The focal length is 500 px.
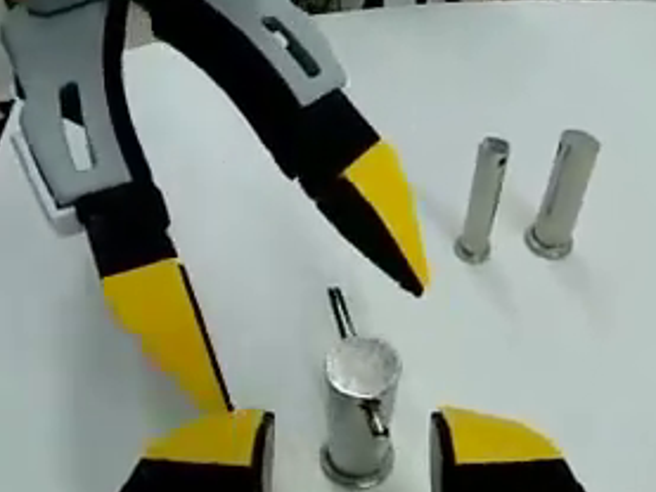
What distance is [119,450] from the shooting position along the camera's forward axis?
16.8 centimetres

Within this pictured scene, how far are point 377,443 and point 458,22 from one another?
0.49 metres

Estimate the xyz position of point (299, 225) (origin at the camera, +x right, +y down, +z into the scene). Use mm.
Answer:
(-15, -10, 261)

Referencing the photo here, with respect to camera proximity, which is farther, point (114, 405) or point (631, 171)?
point (631, 171)

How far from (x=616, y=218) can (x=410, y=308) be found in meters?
0.14

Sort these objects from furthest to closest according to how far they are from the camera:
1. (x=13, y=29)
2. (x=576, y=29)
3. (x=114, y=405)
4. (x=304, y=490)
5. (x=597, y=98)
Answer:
(x=576, y=29) > (x=597, y=98) > (x=114, y=405) > (x=304, y=490) > (x=13, y=29)

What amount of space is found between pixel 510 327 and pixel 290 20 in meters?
0.15

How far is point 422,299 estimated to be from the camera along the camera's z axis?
0.22m

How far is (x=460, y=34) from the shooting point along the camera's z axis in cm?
47.6

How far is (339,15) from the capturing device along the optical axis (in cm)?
51.7

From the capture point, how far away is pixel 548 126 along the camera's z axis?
13.20 inches

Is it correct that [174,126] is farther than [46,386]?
Yes

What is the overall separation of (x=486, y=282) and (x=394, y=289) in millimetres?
45

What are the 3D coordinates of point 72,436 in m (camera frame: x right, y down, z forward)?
(-0.100, 0.078, 0.171)

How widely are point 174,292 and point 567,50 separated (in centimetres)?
48.4

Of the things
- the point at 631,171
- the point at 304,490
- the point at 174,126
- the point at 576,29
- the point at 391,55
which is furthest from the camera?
the point at 576,29

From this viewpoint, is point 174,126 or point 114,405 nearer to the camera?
point 114,405

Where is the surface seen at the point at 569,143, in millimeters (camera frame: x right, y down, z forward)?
(108, -44, 203)

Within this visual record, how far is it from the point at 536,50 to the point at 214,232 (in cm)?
38.0

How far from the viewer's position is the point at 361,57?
42.5cm

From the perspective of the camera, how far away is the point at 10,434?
0.17 m

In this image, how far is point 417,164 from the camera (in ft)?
0.99

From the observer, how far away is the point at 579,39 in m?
0.48
